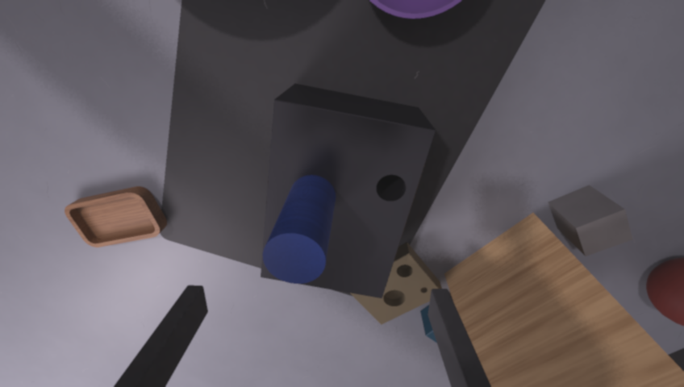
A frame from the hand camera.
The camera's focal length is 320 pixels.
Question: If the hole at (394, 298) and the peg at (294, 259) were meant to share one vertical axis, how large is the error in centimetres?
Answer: 14.3cm

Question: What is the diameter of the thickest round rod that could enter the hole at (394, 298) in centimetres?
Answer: 2.0cm

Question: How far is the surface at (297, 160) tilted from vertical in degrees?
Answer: 90 deg

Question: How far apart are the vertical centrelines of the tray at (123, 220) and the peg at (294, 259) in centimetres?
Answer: 19.4cm

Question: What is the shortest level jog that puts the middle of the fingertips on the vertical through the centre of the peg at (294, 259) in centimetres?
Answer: 1.7cm

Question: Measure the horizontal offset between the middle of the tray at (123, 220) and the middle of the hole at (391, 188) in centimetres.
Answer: 24.2cm

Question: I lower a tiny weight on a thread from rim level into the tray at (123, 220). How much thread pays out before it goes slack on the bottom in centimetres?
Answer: 0.8cm

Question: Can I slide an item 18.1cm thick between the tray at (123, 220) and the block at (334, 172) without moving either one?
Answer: no

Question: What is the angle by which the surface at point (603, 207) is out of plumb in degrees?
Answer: 0 deg

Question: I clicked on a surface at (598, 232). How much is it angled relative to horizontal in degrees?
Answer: 0 deg

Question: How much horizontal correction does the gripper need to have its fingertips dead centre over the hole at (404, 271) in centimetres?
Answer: 11.7cm

